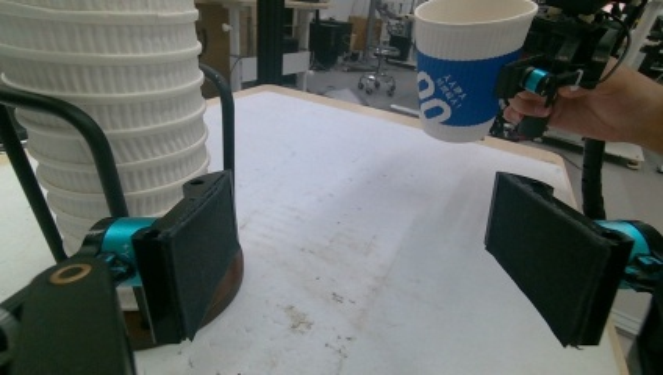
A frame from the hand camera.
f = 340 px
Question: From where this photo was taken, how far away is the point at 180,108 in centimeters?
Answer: 15.2

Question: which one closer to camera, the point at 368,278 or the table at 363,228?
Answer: point at 368,278

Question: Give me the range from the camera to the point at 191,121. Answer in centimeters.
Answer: 15.9

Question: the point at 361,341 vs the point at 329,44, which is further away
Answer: point at 329,44

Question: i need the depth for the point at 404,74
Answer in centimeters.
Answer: 414.5

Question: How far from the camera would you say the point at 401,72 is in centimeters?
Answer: 418.5

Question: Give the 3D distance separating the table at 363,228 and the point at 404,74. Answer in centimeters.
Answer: 419.5

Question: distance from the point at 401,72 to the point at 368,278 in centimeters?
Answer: 429.5

